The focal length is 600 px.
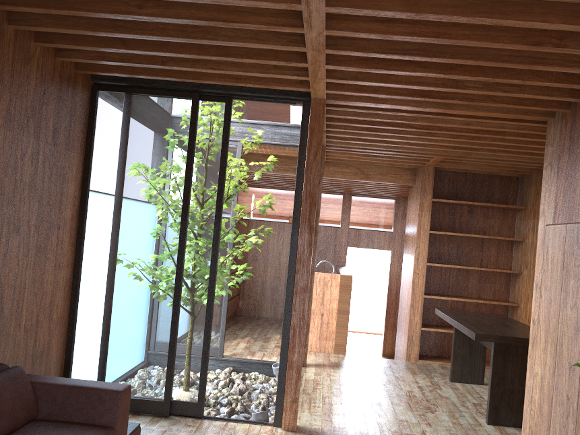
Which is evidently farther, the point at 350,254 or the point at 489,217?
the point at 350,254

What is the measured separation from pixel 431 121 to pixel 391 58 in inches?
55.1

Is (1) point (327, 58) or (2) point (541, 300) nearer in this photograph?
(1) point (327, 58)

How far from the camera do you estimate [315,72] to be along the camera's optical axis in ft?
11.4

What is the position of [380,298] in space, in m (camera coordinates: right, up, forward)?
(1.78, -1.59, 11.62)

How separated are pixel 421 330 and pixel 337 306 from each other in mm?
1153

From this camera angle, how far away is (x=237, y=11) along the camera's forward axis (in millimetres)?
2803

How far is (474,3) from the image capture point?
8.07 ft

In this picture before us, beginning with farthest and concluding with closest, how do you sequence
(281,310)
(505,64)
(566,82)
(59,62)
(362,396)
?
(281,310) > (362,396) > (59,62) > (566,82) > (505,64)

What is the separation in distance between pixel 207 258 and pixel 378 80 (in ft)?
5.59

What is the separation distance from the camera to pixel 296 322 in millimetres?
4096

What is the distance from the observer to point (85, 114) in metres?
4.22

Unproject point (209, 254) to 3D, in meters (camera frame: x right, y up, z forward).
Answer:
(-0.57, -0.26, 4.23)

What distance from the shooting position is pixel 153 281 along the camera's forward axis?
4201mm

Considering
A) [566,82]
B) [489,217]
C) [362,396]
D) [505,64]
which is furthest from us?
[489,217]

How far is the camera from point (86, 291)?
4227 mm

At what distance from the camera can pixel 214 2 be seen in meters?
2.57

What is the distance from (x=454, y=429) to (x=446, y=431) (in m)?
0.08

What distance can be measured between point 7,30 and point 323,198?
22.3 feet

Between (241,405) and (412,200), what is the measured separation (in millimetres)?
3752

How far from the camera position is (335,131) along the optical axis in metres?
5.48

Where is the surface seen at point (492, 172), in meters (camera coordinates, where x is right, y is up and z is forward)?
(2.44, 0.54, 7.16)

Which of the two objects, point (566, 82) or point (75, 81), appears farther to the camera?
point (75, 81)
